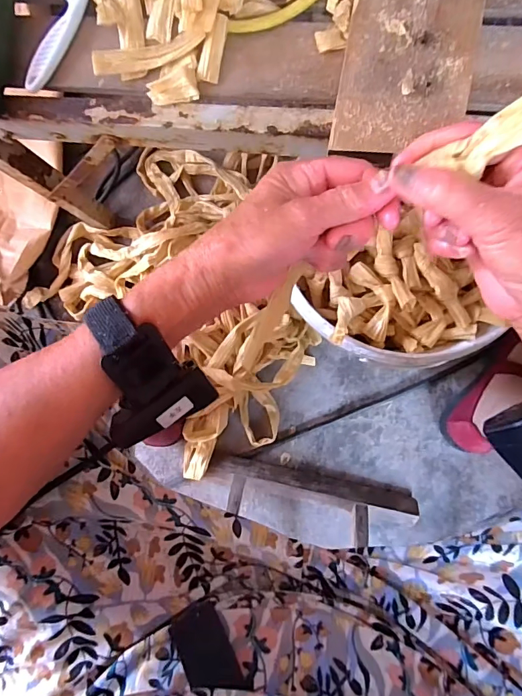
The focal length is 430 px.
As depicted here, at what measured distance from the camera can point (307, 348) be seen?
669mm

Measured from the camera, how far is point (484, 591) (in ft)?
0.98

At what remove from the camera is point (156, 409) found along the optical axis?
0.27 meters

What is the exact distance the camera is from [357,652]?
0.27 meters

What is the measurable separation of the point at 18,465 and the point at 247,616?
0.17 metres

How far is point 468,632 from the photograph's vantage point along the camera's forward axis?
303 mm

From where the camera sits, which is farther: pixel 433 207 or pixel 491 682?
pixel 491 682

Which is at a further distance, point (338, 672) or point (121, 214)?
point (121, 214)

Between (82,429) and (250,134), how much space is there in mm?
242

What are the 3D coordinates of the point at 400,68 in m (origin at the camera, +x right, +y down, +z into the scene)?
(0.095, -0.191, 0.287)

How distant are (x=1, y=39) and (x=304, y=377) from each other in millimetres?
535

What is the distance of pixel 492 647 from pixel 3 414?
332 mm

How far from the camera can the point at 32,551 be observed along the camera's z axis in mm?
269

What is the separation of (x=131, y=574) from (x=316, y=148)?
0.34 m

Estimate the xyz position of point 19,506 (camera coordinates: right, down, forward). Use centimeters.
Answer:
(-13.9, 9.0, 24.5)

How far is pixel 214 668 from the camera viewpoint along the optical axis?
0.26 meters

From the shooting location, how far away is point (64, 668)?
0.895 ft

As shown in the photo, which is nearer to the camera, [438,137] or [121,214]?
[438,137]

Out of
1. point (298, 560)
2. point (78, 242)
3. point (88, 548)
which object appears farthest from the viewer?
point (78, 242)

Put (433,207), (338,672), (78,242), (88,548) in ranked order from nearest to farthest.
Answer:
1. (433,207)
2. (338,672)
3. (88,548)
4. (78,242)

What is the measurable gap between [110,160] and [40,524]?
591 millimetres

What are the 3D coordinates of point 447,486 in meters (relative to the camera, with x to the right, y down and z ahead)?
(0.273, 0.203, 0.658)

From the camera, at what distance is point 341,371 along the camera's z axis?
2.200ft
